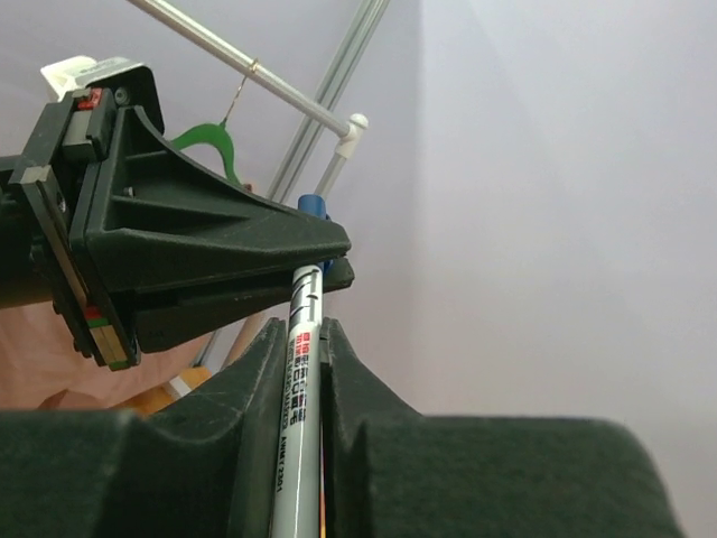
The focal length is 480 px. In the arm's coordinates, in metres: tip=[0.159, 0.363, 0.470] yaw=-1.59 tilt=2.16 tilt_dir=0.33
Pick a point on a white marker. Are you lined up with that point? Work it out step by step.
White marker: at (297, 512)
Going straight down, the gripper lands at: (304, 329)
Gap right in the image ≈ 0.008 m
Gap up in the image ≈ -0.063 m
Image right, in the arm's axes = (cos(yaw), sin(yaw)) = (cos(-1.59), sin(-1.59)) = (-0.019, -1.000)
Image up, in the arm's axes = (-sin(yaw), cos(yaw)) = (1.000, -0.019)
Move = gap right · image right + gap up · image up = 0.008 · (-0.019, -1.000) + (-0.063) · (1.000, -0.019) = (-0.063, -0.007) m
Goal = tip + move = (0.159, 0.363) + (-0.063, -0.007) = (0.096, 0.356) m
Distance to move = √((-0.063)² + (-0.007)²) = 0.063 m
Lined up (within 0.02 m)? 0.063 ≥ 0.02, so no
